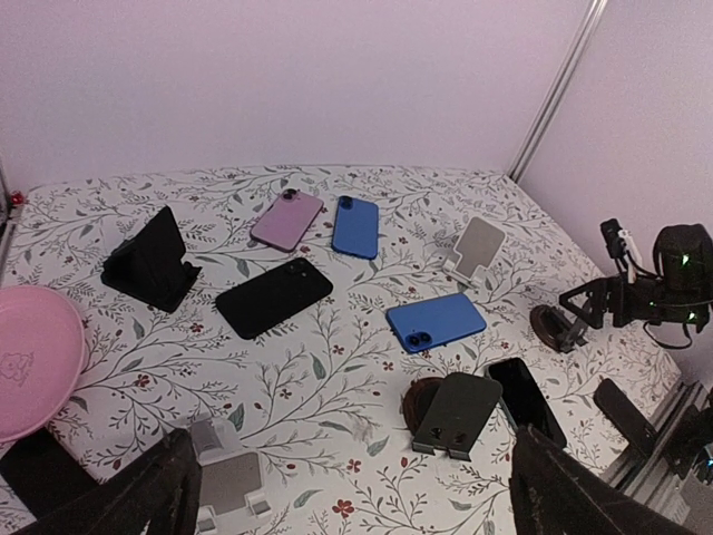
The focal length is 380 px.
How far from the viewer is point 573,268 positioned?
0.73m

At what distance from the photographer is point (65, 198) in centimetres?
48.4

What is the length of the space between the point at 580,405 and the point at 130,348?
0.60m

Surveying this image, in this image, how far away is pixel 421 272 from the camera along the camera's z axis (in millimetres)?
580

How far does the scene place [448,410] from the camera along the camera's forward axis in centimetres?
35.6

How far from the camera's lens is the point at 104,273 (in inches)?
15.86

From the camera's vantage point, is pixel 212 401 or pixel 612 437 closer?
pixel 212 401

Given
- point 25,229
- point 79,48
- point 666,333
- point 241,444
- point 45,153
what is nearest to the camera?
point 241,444

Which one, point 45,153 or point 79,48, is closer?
point 79,48

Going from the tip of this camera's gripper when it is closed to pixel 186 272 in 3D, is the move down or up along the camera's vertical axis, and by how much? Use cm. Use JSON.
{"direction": "up", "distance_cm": 3.9}

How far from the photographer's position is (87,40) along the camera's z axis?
385mm

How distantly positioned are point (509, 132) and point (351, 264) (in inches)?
24.83

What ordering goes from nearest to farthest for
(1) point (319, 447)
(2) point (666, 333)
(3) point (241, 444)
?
(3) point (241, 444)
(1) point (319, 447)
(2) point (666, 333)

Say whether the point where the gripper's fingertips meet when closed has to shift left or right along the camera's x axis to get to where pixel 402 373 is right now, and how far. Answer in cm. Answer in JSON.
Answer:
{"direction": "right", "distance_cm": 5.8}

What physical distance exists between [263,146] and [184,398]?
1.532ft

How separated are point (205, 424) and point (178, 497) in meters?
0.25

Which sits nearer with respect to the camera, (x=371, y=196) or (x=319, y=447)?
(x=319, y=447)

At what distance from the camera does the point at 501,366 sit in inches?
18.49

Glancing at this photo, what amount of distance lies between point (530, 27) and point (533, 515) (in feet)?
2.97

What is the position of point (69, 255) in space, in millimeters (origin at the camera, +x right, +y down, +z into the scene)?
(-382, -8, 415)

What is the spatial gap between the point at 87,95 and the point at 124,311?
1.119ft

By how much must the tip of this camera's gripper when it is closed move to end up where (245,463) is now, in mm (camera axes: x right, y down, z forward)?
(-77, 92, 145)

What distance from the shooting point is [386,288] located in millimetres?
534

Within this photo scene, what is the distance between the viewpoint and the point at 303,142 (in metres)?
0.69

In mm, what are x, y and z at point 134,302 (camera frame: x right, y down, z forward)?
(-261, 48, 401)

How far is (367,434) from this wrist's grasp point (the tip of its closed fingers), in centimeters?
30.4

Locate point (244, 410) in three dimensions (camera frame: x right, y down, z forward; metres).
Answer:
(-0.110, 0.150, 0.354)
